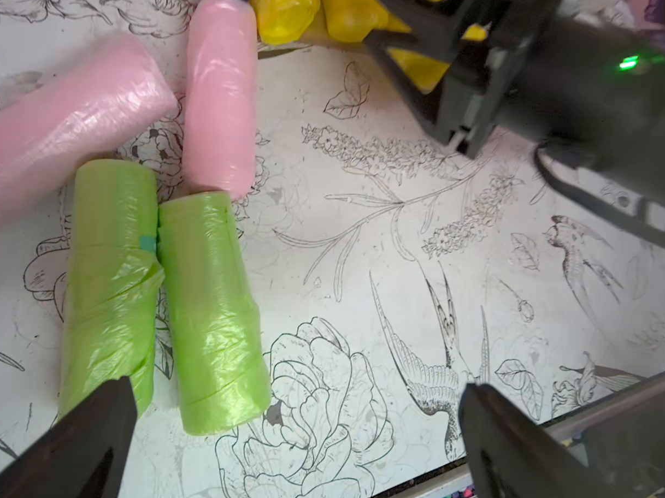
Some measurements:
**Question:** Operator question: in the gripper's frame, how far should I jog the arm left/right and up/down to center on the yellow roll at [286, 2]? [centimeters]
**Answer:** Left 1.0 cm, up 8.4 cm

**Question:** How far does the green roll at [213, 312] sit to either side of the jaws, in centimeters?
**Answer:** Left 5.2 cm

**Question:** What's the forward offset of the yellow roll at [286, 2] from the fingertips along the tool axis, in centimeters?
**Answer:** 24.9 cm

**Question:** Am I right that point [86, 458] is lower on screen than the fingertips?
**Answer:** Yes

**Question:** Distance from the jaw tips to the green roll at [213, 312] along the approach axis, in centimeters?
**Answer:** 10.7 cm

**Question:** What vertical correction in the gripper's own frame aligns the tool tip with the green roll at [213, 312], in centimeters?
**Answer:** Down 7.2 cm

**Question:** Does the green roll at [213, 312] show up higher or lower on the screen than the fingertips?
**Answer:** Higher

